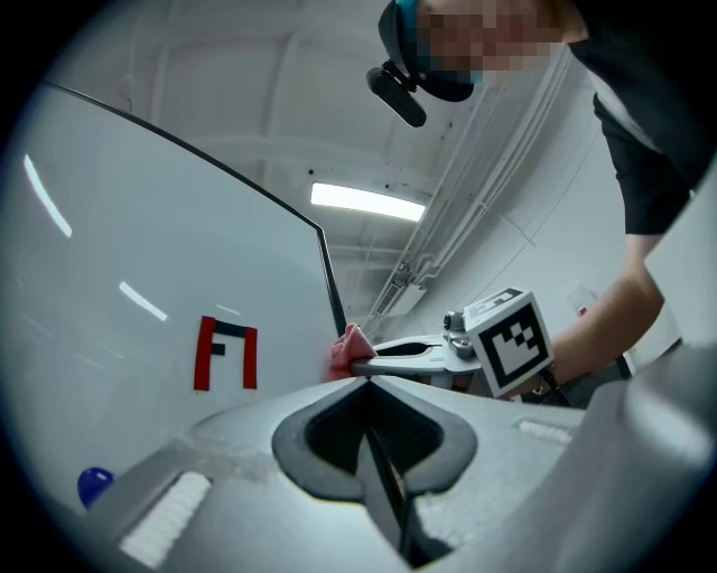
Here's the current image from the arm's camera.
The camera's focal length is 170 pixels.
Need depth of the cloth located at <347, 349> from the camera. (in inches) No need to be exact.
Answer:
Somewhere near 7 inches.
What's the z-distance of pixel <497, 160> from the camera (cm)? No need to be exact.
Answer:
Pixel <497, 160> sits about 153 centimetres away.
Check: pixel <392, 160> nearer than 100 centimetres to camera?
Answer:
no
